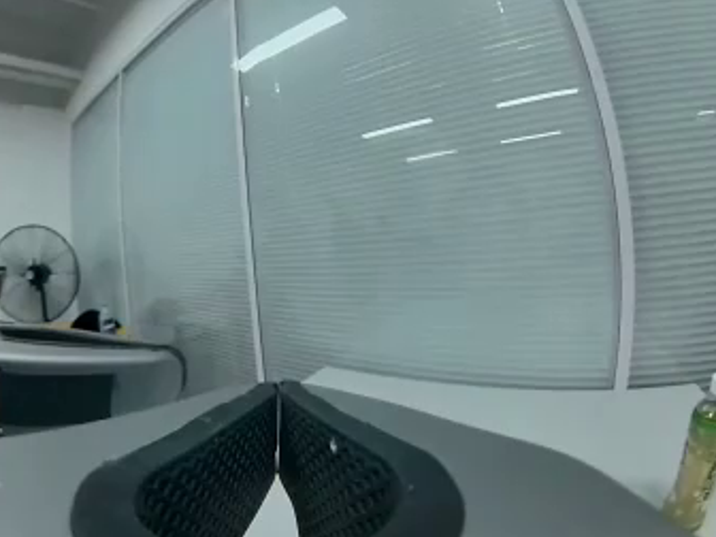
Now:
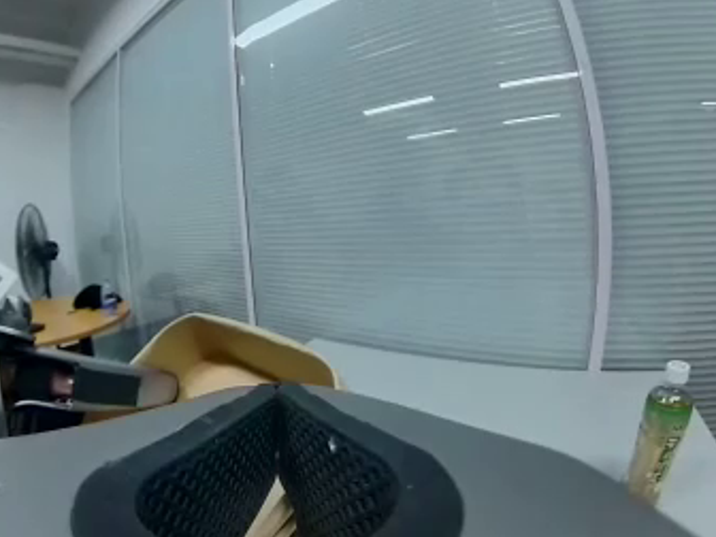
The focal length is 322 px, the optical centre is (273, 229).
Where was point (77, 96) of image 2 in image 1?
[78, 119]
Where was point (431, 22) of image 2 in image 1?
[435, 41]
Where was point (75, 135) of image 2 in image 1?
[76, 157]
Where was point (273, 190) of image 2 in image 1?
[277, 213]
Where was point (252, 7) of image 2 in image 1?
[255, 29]
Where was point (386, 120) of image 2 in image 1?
[386, 142]
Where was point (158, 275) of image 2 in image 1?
[159, 301]
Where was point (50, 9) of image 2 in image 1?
[52, 32]
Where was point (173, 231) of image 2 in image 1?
[173, 255]
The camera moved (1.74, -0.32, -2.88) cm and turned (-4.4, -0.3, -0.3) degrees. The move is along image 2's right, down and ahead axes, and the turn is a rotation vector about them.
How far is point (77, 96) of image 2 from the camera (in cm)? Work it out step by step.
Same point in image 1: (78, 119)
Lens distortion: too large to triangulate
Depth ≈ 238.6 cm
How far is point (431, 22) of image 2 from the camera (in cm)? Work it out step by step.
Same point in image 1: (435, 41)
Lens distortion: too large to triangulate
Depth ≈ 73.1 cm
